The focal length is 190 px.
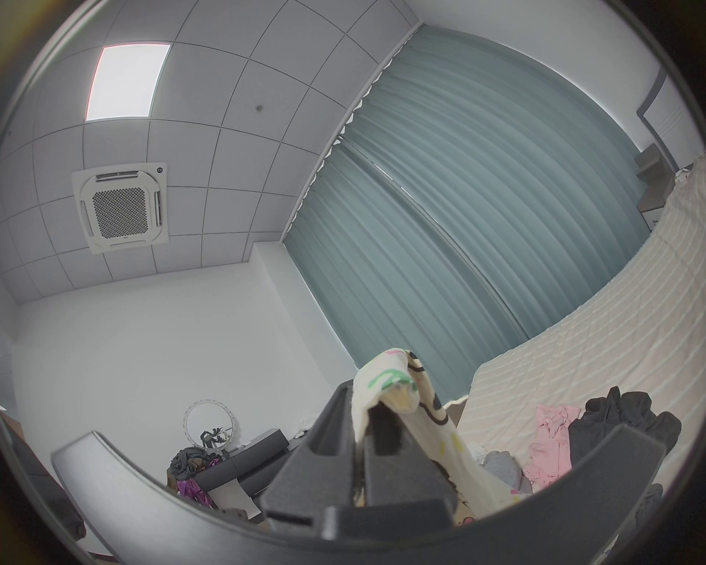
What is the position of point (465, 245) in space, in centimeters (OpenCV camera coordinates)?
(82.9, -27.0, 126.5)

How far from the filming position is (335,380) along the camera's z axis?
75.13 inches

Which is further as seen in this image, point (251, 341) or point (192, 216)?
point (251, 341)

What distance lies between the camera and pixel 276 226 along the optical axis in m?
2.51

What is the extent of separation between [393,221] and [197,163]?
1.85 meters

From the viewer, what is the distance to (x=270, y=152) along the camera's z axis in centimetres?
158.4

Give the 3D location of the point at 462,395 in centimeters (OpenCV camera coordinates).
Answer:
(102.8, 105.6, 148.1)

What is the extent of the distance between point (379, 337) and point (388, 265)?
0.75 m

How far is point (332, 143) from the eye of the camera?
6.097ft

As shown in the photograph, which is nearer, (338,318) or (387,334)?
(387,334)

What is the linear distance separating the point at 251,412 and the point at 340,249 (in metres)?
1.97

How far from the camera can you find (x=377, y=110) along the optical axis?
147.4 cm

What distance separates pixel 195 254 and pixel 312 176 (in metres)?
1.77

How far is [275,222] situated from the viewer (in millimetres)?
2434

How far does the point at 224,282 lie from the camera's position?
89.32 inches

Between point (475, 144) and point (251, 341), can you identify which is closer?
point (475, 144)

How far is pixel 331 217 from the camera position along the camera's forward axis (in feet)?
6.83

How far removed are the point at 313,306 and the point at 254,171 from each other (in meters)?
1.70

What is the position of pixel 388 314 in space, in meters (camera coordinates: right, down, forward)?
(0.350, 0.312, 1.830)

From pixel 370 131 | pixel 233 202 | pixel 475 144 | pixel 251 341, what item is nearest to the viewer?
pixel 475 144

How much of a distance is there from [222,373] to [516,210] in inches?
114.81

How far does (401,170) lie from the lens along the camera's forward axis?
145.9 centimetres

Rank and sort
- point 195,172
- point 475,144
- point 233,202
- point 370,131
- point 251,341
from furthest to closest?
1. point 251,341
2. point 233,202
3. point 370,131
4. point 195,172
5. point 475,144
